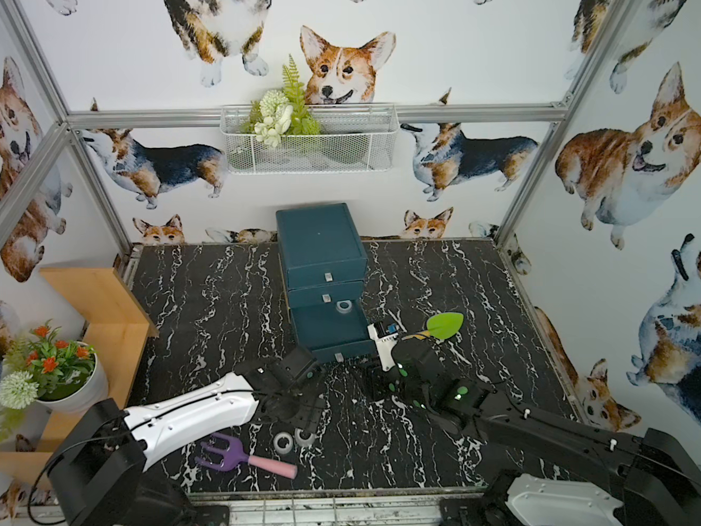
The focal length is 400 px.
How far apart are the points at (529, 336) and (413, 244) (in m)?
0.413
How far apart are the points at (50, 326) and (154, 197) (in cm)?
51.0
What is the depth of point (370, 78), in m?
0.905
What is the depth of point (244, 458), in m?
0.831
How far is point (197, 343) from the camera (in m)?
1.022
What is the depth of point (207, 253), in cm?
123.5
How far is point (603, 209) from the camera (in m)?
0.878
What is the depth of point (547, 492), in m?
0.594
